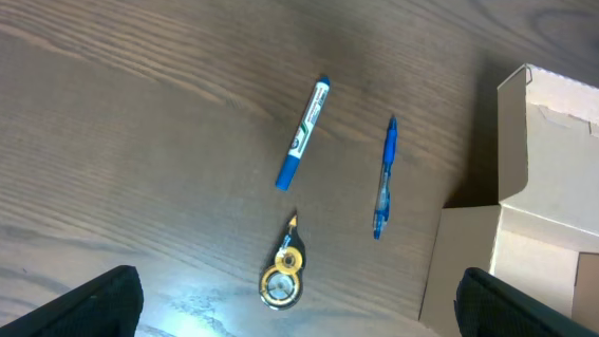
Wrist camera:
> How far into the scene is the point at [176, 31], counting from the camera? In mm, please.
The camera is 395 mm from the point at [176, 31].
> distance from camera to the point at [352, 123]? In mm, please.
Depth: 409 mm.
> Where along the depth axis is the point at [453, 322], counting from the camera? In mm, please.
Depth: 325 mm.
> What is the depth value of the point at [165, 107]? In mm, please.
The point at [165, 107] sits about 382 mm away.
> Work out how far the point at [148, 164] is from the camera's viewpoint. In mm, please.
The point at [148, 164] sits about 371 mm away.
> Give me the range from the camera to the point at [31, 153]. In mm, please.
Roughly 356 mm.
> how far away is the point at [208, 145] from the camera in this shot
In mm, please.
Maybe 383 mm.
